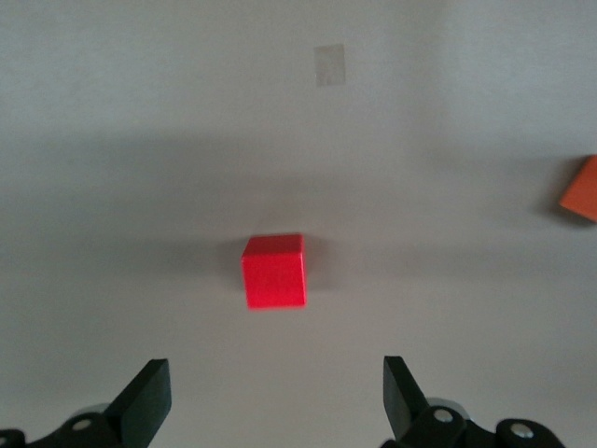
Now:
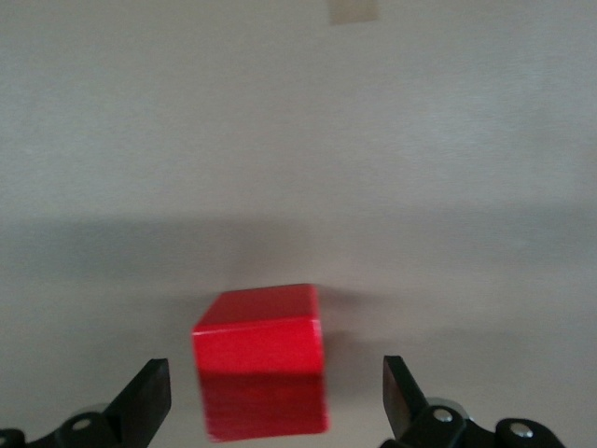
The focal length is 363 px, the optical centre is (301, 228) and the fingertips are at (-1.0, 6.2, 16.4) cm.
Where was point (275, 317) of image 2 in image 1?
[282, 252]
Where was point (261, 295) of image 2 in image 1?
[273, 239]
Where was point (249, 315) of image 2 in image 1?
[268, 251]
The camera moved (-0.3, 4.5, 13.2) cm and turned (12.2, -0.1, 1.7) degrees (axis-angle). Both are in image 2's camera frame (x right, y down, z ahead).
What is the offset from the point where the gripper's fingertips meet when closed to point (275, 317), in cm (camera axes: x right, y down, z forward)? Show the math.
In image 1: (282, 252)
Lens distortion: small
Without the rotation = (282, 252) rotated by (-12.2, 0.1, -1.7) degrees = (284, 333)
Parallax in y = 333 - 317 = 16 px
Pixels from centre = 333 - 228 = 105 px
Depth = (focal length × move down - pixels from centre × move ahead) / parallax = (363 × 4.5 - 105 × 13.2) / 16 = (1633.5 - 1386) / 16 = 247.5 / 16 = 15.5 cm
Right of the camera = (x - centre x) × depth / focal length = (275 - 301) × 15.5 / 363 = -1.1 cm
Down from the camera = (y - centre y) × depth / focal length = (317 - 228) × 15.5 / 363 = 3.8 cm
From the fingertips = (right, down, depth) - fingertips = (-1.1, 3.8, 15.5) - (-1.0, 6.2, 16.4) = (-0.1, -2.4, -0.9) cm
If I closed now, would that point be between the fingertips? no
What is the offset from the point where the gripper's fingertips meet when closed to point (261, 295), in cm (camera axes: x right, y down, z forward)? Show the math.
In image 1: (273, 239)
Lens distortion: small
Without the rotation = (273, 239) rotated by (-12.2, 0.1, -1.7) degrees = (274, 319)
Parallax in y = 319 - 295 = 24 px
Pixels from centre = 319 - 228 = 91 px
Depth = (focal length × move down - pixels from centre × move ahead) / parallax = (363 × 4.5 - 91 × 13.2) / 24 = (1633.5 - 1201.2) / 24 = 432.3 / 24 = 18.0 cm
Right of the camera = (x - centre x) × depth / focal length = (261 - 301) × 18.0 / 363 = -2.0 cm
Down from the camera = (y - centre y) × depth / focal length = (295 - 228) × 18.0 / 363 = 3.3 cm
From the fingertips = (right, down, depth) - fingertips = (-2.0, 3.3, 18.0) - (-1.0, 6.2, 16.4) = (-1.0, -2.9, 1.6) cm
If I closed now, would that point be between the fingertips? no
